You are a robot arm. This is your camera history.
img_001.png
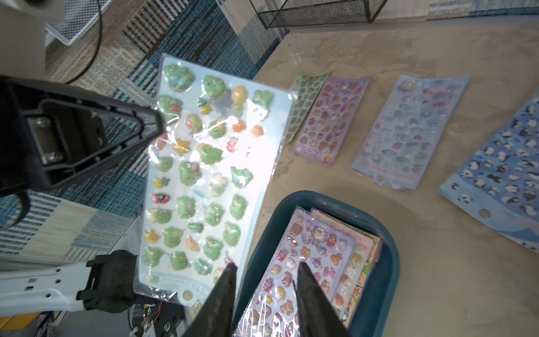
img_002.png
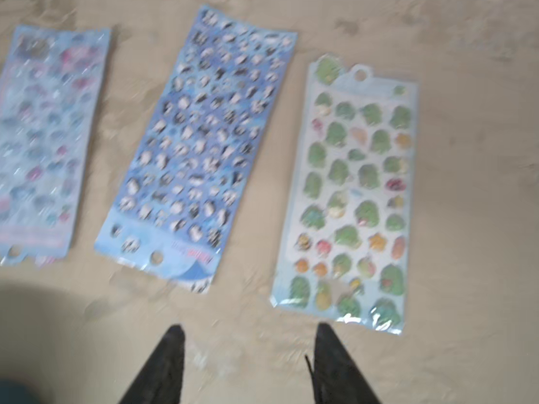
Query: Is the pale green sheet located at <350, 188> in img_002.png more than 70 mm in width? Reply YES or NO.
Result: YES
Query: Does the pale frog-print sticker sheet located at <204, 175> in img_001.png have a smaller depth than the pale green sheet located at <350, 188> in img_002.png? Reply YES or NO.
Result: YES
